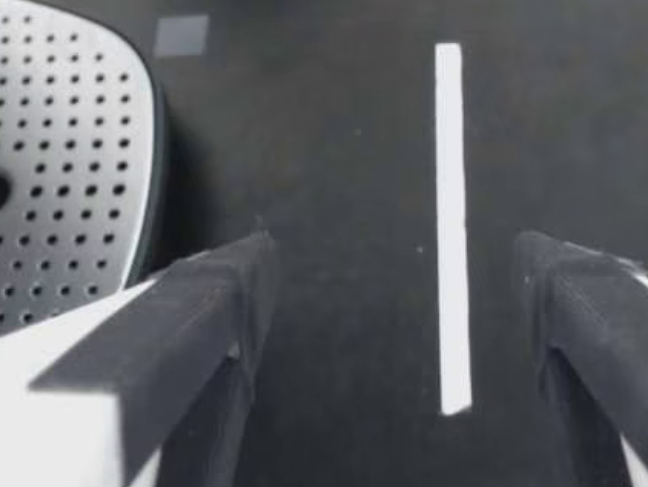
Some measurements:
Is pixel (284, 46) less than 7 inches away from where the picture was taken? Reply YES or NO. NO.
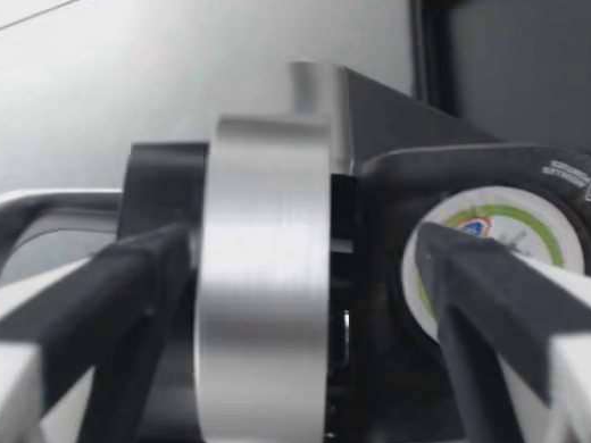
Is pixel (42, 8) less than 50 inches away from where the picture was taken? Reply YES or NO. YES.
